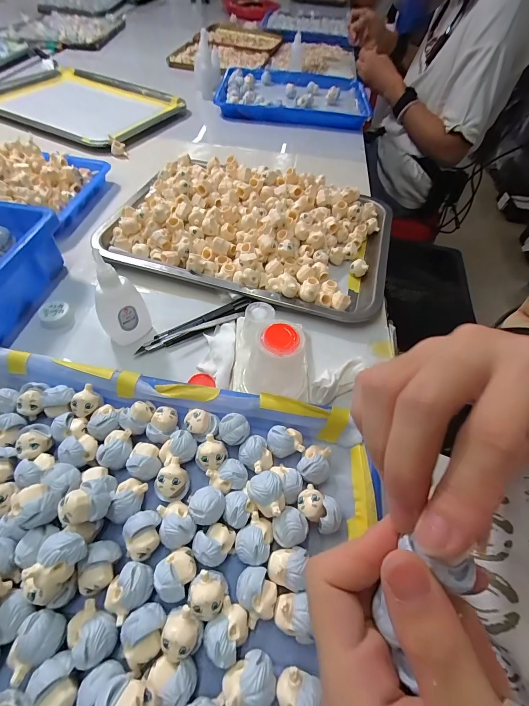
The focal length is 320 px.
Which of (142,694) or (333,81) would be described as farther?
(333,81)

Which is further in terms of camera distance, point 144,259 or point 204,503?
point 144,259

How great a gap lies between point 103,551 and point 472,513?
203 mm

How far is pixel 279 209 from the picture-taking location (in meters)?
0.42

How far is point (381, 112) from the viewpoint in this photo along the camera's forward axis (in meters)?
0.90

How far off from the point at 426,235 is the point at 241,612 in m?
1.08

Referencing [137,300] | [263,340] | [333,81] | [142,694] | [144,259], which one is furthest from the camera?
[333,81]

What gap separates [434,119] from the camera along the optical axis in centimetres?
75.8

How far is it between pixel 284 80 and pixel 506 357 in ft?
3.00

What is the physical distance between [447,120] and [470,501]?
3.041ft

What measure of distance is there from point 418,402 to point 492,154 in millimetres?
2549

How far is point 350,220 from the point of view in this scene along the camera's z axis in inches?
17.18

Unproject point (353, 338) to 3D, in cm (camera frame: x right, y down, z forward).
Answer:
(9.6, -1.6, 34.4)

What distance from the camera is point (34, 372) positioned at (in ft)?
0.87

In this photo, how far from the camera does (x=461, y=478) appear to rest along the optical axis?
10.4cm

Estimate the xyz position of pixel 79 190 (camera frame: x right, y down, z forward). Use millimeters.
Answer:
(-259, -228, 444)

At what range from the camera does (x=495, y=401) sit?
109mm

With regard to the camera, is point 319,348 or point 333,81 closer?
point 319,348

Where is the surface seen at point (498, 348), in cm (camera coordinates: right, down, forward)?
(8.8, -0.2, 11.9)

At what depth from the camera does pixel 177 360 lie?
31.4 cm

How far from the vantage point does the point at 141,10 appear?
1.08 m

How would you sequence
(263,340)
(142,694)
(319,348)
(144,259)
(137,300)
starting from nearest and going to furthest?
(142,694) < (263,340) < (137,300) < (319,348) < (144,259)

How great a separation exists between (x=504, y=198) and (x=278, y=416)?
2436mm
